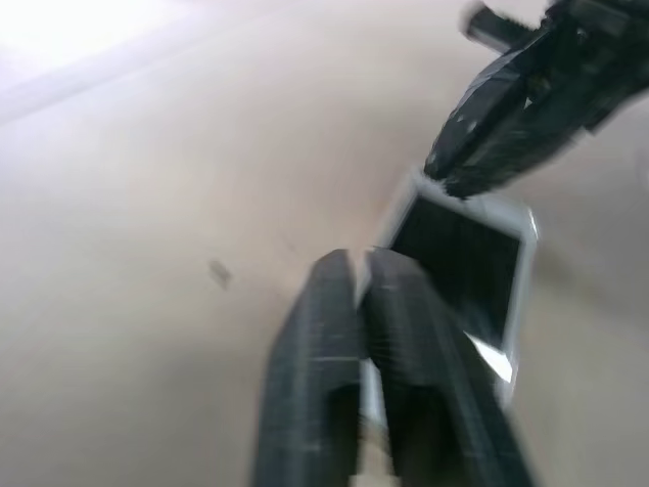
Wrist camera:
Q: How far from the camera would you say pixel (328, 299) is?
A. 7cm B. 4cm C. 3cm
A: A
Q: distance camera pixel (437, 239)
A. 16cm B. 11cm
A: A
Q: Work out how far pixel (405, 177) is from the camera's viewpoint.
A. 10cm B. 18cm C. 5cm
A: B
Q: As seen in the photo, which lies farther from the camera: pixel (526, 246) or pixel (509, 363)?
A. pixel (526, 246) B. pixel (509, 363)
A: A
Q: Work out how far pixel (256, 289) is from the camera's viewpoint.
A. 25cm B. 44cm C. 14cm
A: C
